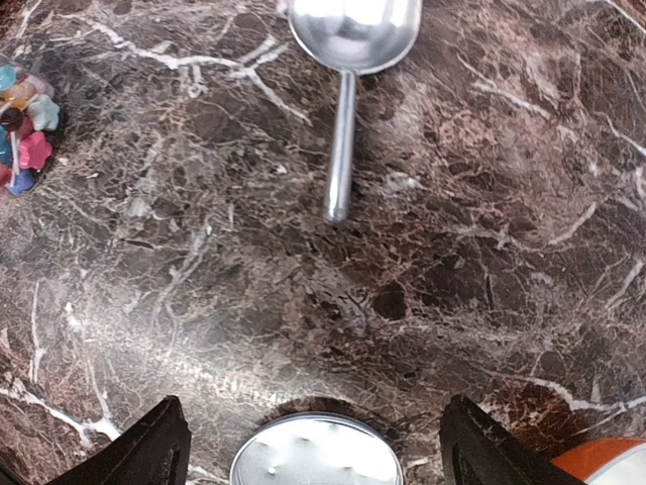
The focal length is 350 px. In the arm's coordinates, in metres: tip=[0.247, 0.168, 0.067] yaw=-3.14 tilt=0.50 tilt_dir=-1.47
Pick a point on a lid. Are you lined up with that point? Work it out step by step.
Lid: at (316, 466)
Where the gripper would land: (322, 362)
Offset right in the image ≈ -0.002 m
Offset up in the image ≈ -0.058 m
Image right, in the arm's axes = (cos(yaw), sin(yaw)) = (cos(-3.14), sin(-3.14)) = (-1.000, -0.002)
Image up, in the arm's axes = (-sin(yaw), cos(yaw)) = (0.002, -1.000)
Move = offset right × image right + offset up × image up = -0.002 × (-1.000, -0.002) + (-0.058) × (0.002, -1.000) = (0.002, 0.058) m
Target = tip + move = (0.247, 0.168) + (0.002, 0.058) = (0.249, 0.226) m
Distance to move = √(0.002² + 0.058²) = 0.058 m
Lined up (within 0.02 m)? 0.058 ≥ 0.02, so no
